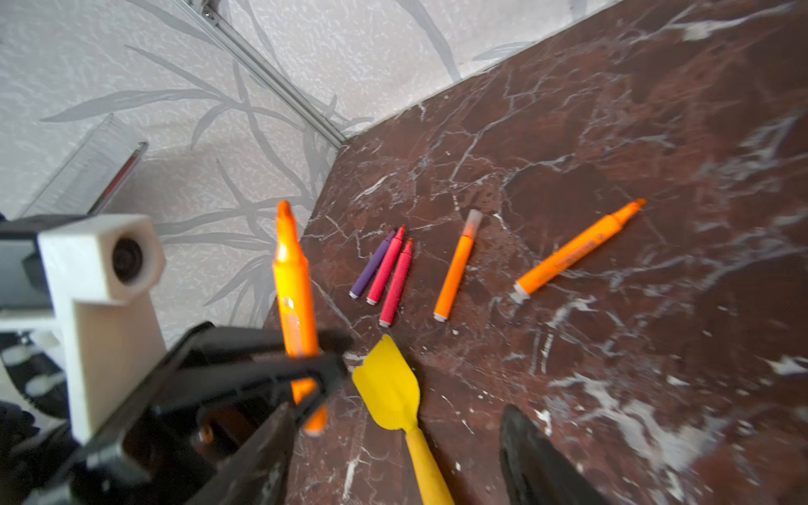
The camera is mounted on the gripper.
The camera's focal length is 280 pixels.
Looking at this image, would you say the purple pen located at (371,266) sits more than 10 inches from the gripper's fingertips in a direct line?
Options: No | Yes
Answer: Yes
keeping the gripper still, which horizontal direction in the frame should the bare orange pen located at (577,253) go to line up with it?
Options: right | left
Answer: left
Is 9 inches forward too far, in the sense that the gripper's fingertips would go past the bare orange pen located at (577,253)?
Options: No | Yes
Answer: Yes
